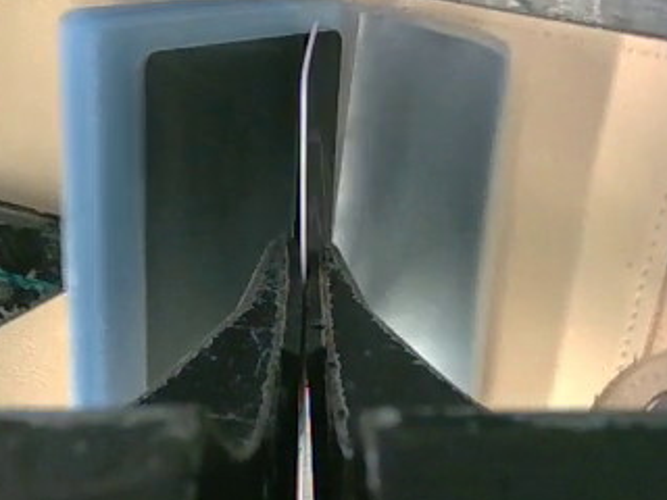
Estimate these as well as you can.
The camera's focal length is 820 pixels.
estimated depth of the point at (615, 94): 0.152 m
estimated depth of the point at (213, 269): 0.153 m
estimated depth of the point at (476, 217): 0.173 m
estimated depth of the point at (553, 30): 0.154 m
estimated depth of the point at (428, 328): 0.187 m
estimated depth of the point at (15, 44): 0.127 m
